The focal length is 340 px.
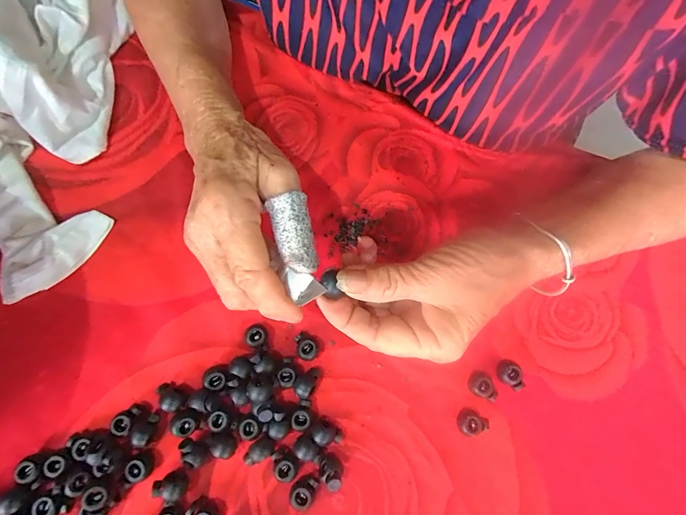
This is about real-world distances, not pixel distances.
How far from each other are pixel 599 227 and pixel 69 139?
367mm

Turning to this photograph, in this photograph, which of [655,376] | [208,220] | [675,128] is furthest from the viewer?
[655,376]

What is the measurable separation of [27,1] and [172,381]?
299mm

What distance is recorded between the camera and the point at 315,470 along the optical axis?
21.8cm

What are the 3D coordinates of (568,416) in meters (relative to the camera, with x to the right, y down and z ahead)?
(0.155, 0.109, 0.234)

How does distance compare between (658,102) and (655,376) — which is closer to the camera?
(658,102)

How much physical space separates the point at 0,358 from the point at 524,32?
0.39 metres

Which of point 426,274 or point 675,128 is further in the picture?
point 675,128

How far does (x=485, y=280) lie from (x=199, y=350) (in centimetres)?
18.7

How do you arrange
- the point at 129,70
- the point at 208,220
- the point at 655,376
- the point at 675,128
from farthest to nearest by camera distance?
the point at 129,70
the point at 655,376
the point at 675,128
the point at 208,220

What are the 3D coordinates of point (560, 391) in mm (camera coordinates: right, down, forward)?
(152, 94, 238)

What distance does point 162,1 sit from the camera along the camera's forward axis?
236 mm

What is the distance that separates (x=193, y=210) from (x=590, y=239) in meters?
0.23

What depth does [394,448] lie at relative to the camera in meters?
0.22

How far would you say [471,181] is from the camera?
27.6cm

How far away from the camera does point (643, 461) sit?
22.8cm

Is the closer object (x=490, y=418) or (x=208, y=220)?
(x=208, y=220)

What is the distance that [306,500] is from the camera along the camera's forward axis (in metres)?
0.20

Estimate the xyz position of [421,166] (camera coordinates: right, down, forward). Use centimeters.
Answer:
(6.4, -7.4, 27.7)

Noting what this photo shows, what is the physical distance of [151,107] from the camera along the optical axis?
0.28 metres

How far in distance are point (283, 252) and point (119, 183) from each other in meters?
0.16

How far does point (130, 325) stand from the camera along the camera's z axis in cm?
23.4

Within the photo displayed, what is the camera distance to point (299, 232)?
0.19 meters
